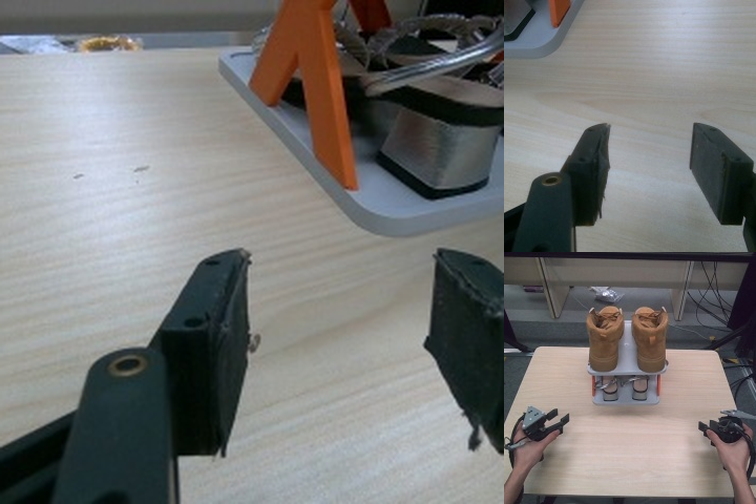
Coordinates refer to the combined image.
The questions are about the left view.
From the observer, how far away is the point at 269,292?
193 mm

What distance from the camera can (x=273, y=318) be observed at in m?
0.184

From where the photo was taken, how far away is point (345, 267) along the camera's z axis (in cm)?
20.8

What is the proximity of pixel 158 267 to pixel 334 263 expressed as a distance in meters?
0.079

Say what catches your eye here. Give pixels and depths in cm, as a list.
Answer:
- orange posts (316, 84): 24.3 cm
- sandal (441, 148): 22.2 cm

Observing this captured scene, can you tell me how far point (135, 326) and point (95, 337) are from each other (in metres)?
0.014

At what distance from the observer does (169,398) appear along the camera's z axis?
6.5 cm

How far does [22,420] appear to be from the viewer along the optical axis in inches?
5.82

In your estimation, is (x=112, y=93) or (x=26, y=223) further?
(x=112, y=93)

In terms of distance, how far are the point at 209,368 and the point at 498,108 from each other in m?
0.203

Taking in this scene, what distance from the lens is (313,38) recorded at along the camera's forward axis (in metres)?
0.235

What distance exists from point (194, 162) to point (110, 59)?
18.0 centimetres

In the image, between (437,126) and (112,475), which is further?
(437,126)

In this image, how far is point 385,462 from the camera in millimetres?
140

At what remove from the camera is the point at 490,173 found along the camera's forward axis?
0.856 feet

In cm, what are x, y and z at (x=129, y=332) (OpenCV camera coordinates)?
(-4.5, 3.0, 17.5)

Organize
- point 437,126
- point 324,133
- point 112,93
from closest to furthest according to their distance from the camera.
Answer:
point 437,126 → point 324,133 → point 112,93

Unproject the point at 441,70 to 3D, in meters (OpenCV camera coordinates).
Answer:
(0.080, -0.077, 0.184)
